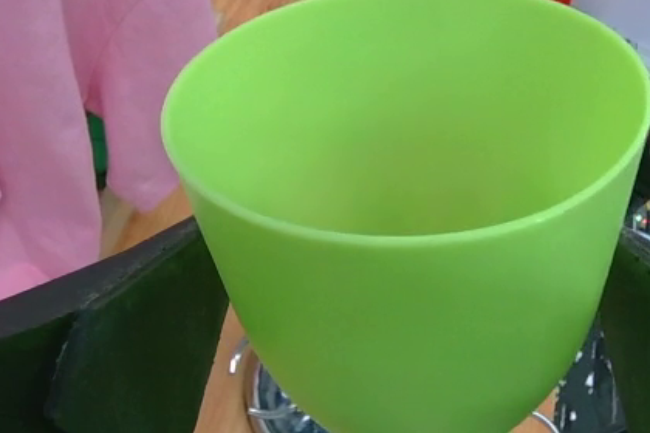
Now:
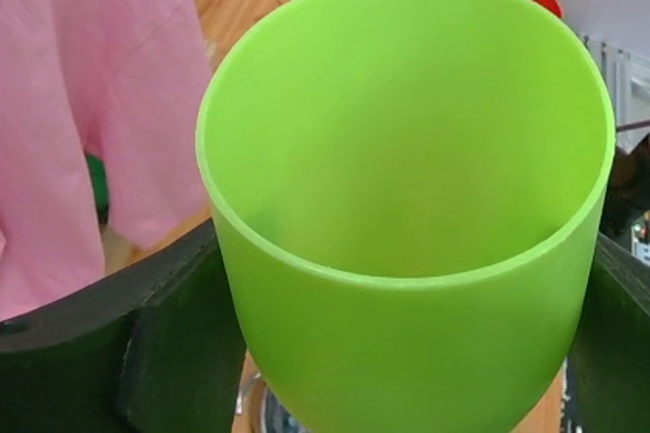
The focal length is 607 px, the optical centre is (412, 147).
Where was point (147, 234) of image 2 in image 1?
[146, 196]
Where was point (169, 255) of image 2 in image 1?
on the gripper
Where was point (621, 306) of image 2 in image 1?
on the gripper
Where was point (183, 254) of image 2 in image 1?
on the gripper
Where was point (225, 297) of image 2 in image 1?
on the gripper
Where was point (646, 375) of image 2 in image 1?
on the gripper
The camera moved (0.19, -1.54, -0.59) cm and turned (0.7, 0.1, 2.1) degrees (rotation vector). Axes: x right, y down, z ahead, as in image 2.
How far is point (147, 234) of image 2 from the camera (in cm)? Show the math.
In image 1: (146, 196)
Lens distortion: small
With the camera's turn undone = (146, 196) rotated by (-0.7, -0.1, -2.1) degrees = (147, 213)
Shift in y = 213 − 234 = -21 px
Pixels from centre = 213 − 147 = 66 px
Depth = (focal length × move down − pixels from centre × move ahead) ÷ shift = (607 × (-1.54) − 66 × (-0.59)) ÷ (-21) = (-934.78 − (-38.94)) ÷ (-21) = -895.84 ÷ (-21) = 42.7 cm
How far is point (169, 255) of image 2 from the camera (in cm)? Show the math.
In image 1: it moves with the camera, so can't triangulate
Depth by eye ≈ 10.7 cm
